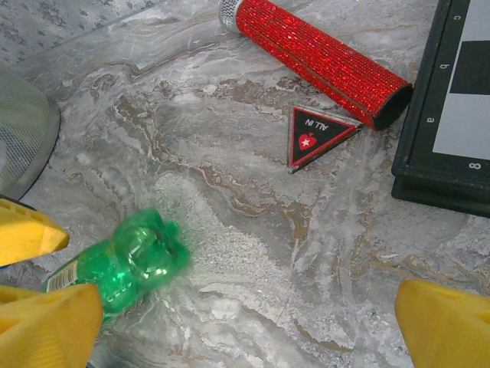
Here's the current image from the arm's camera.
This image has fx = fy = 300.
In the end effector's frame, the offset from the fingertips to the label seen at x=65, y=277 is 13.8 cm to the left, 8.8 cm down and 10.5 cm forward.
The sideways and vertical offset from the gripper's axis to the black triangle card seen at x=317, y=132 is 5.8 cm to the right and 0.6 cm up.
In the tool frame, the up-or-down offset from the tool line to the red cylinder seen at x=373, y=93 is 4.1 cm up.
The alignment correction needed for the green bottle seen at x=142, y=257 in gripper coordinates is 7.7 cm to the left and 7.0 cm down.
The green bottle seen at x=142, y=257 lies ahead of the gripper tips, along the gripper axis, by 10.6 cm.
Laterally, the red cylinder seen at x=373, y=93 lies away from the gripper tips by 8.7 cm to the right.
